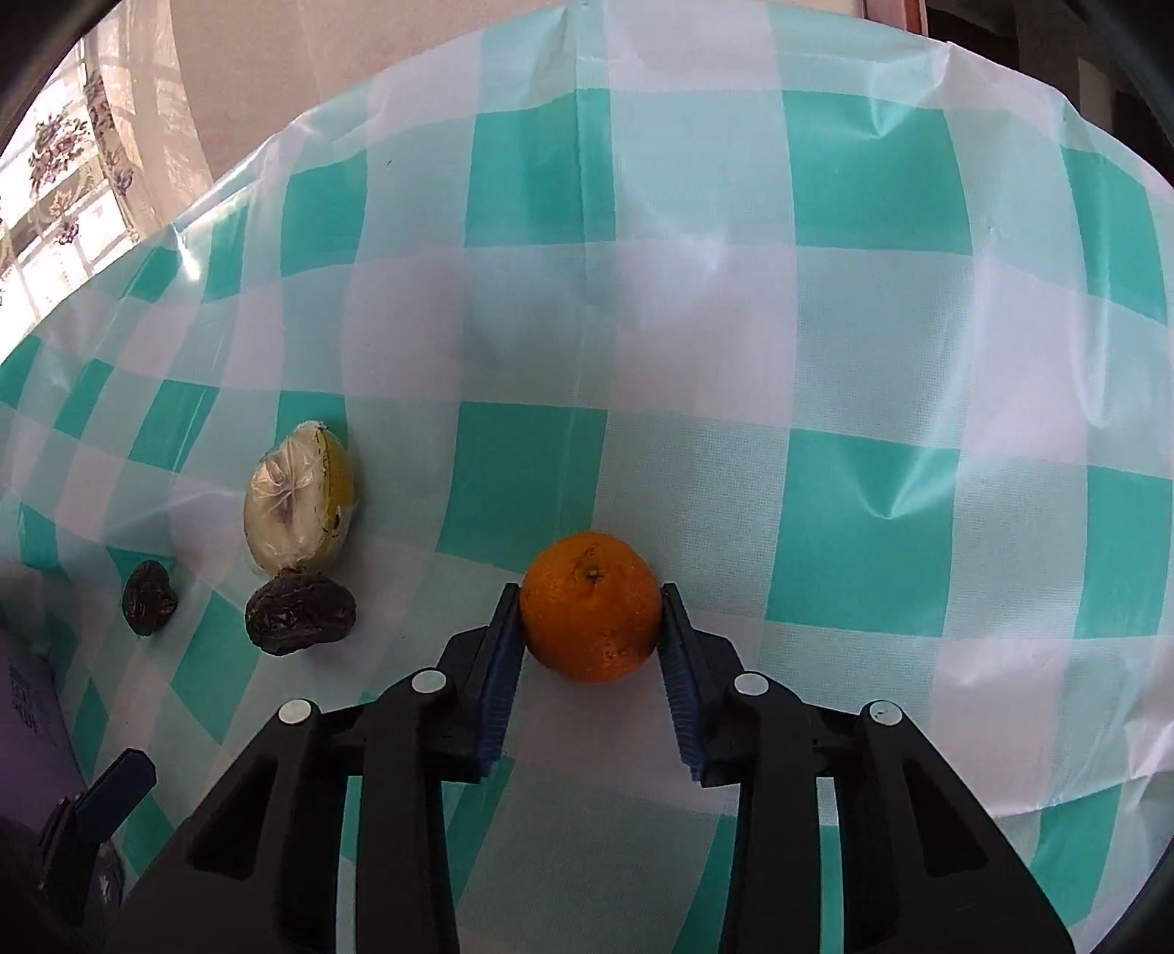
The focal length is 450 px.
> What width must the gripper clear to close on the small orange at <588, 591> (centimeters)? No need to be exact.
My estimate is 3 cm.
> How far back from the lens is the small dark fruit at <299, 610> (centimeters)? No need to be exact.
12 cm from the camera.
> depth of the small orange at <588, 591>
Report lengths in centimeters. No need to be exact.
It's roughly 10 cm from the lens.
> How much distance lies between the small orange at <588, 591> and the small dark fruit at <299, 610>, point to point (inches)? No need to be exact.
4 in
